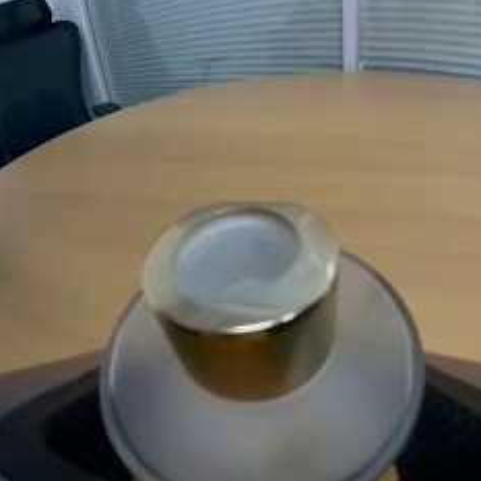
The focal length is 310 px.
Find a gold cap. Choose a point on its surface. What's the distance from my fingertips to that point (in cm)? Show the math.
Where the fingertips would meet: pixel (246, 341), depth ≈ 10.7 cm
Gold cap: pixel (240, 281), depth ≈ 7.0 cm
Forward = object depth − fingertip depth = 7.0 − 10.7 = -3.7 cm
Right of the fingertips ≈ 0.1 cm
Down from the fingertips ≈ -3.3 cm
Distance = √(forward² + right² + down²) = √((-3.7)² + 0.1² + (-3.3)²) = 5.0 cm
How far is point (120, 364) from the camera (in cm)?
7.8
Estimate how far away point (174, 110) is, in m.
0.515
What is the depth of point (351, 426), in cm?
6.7
